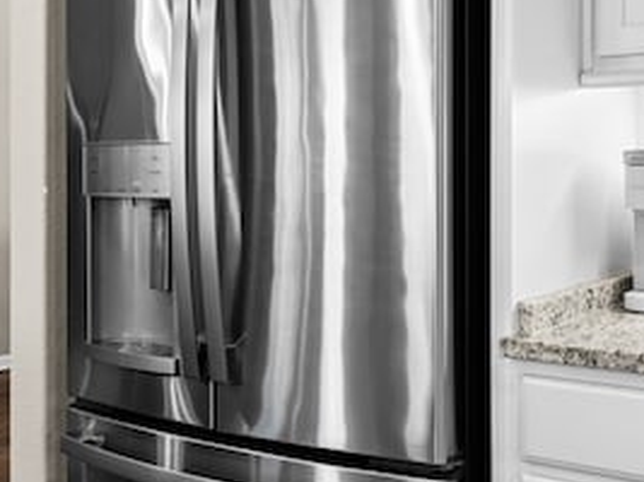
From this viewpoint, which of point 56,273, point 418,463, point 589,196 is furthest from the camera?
point 56,273

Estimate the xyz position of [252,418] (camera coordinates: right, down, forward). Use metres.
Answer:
(-0.12, 0.32, 1.74)

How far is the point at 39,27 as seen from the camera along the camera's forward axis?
2161 mm

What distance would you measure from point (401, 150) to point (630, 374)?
1.68 ft

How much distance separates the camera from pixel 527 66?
5.19ft

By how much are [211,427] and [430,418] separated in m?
0.46

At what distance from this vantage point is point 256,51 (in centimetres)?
169

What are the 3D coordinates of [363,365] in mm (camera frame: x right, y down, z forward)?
(72, 208, 1601)

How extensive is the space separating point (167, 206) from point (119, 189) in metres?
0.11

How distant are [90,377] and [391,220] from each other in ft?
2.69

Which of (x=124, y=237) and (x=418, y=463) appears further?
(x=124, y=237)

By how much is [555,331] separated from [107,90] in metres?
1.00

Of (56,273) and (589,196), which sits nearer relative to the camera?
(589,196)

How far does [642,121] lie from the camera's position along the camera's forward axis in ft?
6.81

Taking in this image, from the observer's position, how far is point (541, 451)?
5.05 ft

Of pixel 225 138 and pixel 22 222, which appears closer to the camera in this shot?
pixel 225 138

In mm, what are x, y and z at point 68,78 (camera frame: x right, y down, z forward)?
(-520, -341, 2024)

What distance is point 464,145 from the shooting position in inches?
61.4

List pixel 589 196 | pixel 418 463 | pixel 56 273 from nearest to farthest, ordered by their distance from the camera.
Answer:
pixel 418 463
pixel 589 196
pixel 56 273

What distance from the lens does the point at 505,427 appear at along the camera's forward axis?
1570 millimetres

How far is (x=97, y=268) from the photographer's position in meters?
1.99

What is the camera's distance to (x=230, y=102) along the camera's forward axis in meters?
1.71

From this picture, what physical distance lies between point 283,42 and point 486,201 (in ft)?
1.48
